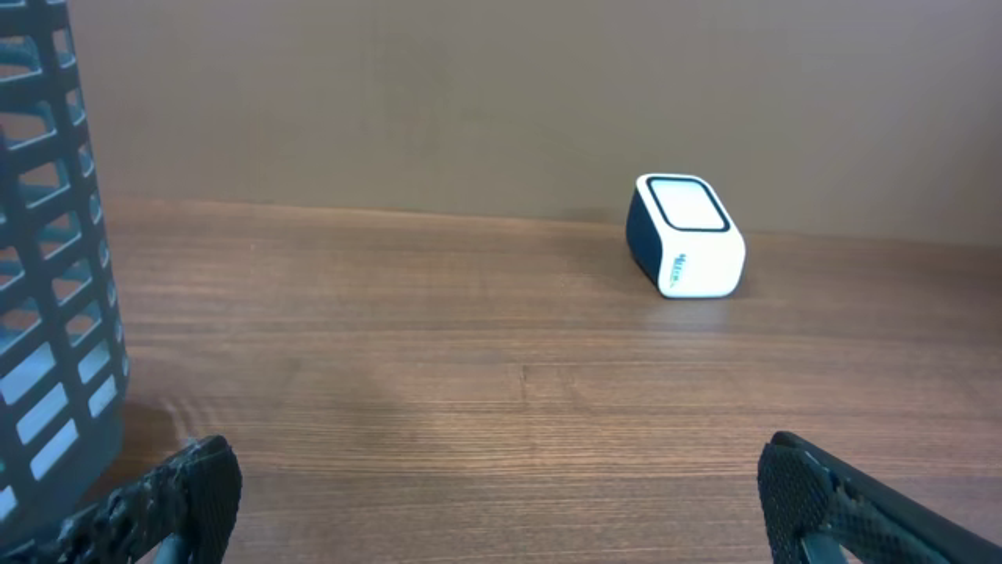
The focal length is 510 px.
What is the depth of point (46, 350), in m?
0.208
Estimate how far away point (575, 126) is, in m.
0.582
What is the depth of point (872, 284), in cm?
57.5
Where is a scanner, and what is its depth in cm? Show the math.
Position in the image: (686, 235)
Opposite edges: (627, 236), (742, 236)
Span in the image = 742 - 627 = 115 px
Actual span: about 11.6 cm
Depth = focal length * actual span / span in the image = 510 * 11.6 / 115 = 51.4 cm
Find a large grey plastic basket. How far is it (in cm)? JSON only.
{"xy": [38, 268], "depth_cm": 19.9}
